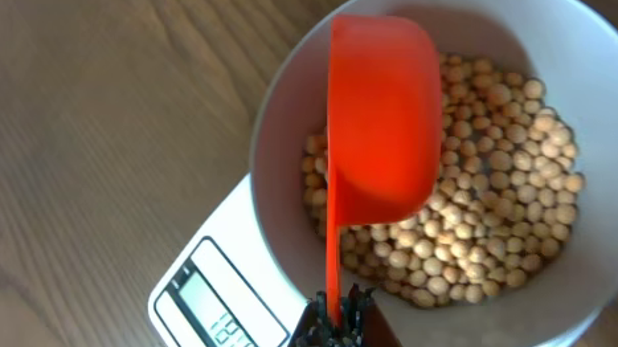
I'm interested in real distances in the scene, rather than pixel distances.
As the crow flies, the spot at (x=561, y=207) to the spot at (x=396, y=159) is 0.07 m.
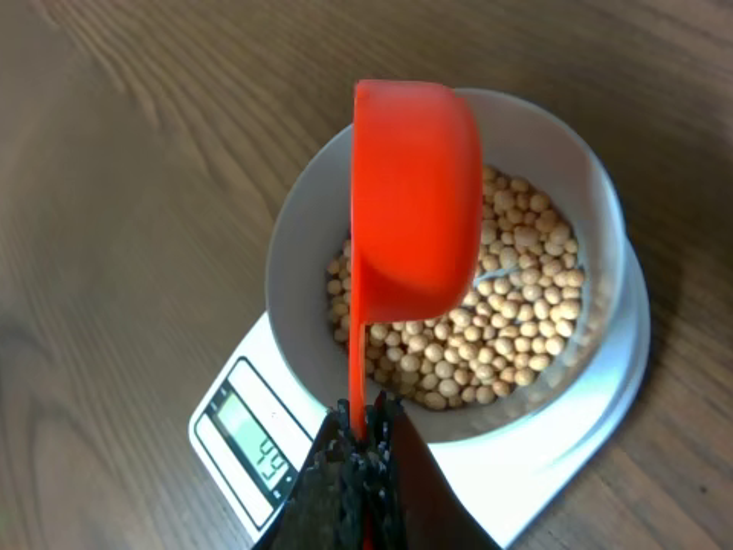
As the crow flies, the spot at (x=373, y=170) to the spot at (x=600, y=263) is 0.09 m.
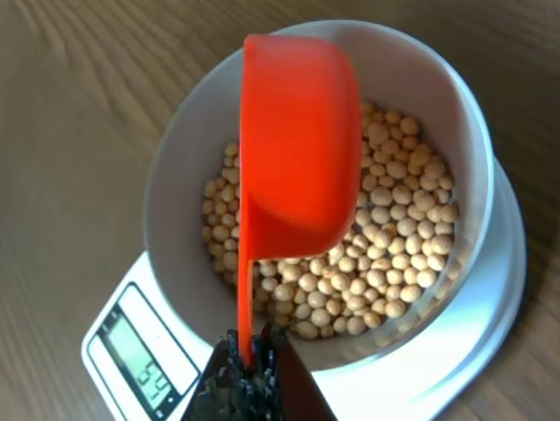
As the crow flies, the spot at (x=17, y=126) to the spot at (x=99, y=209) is 0.14 m.
